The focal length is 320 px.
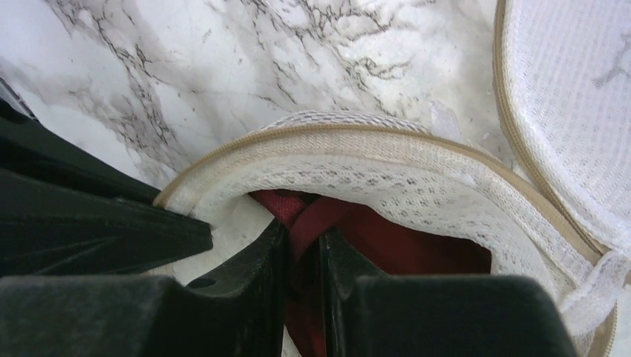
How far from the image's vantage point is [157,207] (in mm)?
126

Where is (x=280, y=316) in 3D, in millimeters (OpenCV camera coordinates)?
(-12, 44, 104)

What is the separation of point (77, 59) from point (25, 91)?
0.189 ft

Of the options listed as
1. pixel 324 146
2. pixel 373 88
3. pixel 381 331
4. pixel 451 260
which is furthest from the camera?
pixel 373 88

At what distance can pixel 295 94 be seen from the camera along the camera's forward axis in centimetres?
19.9

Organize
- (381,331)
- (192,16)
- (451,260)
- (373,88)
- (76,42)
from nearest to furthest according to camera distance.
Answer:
(381,331) < (451,260) < (373,88) < (192,16) < (76,42)

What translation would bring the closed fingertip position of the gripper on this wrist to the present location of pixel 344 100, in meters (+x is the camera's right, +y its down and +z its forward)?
(0.023, -0.066, 0.044)

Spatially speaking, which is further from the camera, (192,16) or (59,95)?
(59,95)

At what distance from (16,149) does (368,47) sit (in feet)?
0.54

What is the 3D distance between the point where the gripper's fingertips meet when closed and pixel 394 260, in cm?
4.5

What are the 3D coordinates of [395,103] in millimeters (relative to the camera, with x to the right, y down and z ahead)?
(45, -44, 186)

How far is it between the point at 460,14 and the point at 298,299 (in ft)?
0.55

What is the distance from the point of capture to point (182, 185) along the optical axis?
12.3cm

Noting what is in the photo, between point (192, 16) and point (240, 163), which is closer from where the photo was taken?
point (240, 163)

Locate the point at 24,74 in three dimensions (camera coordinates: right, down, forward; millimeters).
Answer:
(-229, -83, 249)

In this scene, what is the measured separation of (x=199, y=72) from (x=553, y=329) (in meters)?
0.23

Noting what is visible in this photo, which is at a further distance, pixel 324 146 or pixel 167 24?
pixel 167 24

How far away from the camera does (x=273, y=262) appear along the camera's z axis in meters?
0.10

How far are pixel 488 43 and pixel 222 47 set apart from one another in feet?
0.52

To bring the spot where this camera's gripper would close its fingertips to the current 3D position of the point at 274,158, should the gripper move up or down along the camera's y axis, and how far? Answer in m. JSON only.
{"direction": "up", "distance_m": 0.026}

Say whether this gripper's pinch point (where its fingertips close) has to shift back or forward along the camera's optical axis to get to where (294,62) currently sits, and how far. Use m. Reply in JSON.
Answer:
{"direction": "forward", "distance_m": 0.048}

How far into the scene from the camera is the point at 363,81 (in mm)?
189

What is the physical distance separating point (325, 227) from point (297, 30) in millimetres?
132

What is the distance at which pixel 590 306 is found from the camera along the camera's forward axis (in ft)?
0.32

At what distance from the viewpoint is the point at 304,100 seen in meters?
0.20

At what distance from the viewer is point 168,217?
4.94 inches

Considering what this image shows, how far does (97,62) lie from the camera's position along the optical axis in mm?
231
